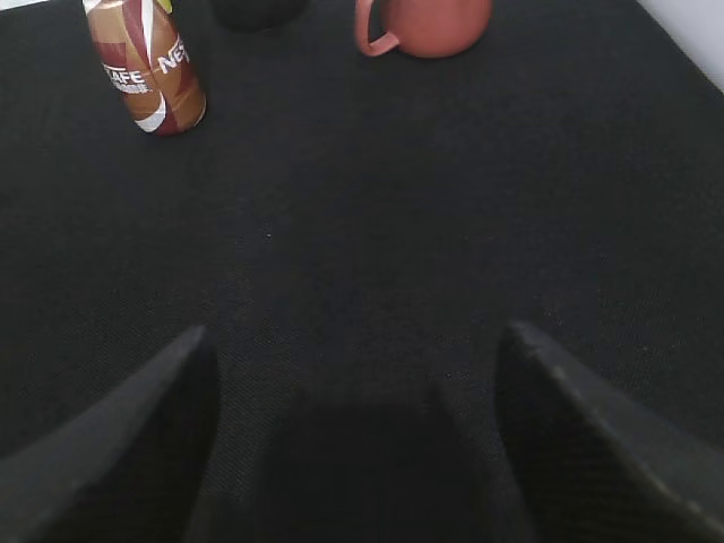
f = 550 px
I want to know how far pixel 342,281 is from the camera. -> Approx. 260 mm.
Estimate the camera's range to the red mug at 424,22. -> Approx. 331 mm.
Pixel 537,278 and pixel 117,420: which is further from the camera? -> Pixel 537,278.
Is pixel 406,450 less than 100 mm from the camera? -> No.
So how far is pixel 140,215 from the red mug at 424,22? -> Approx. 197 mm.
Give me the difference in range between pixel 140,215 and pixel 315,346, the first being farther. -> Approx. 58 mm.
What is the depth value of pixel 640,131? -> Approx. 293 mm.
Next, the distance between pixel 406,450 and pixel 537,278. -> Approx. 96 mm.
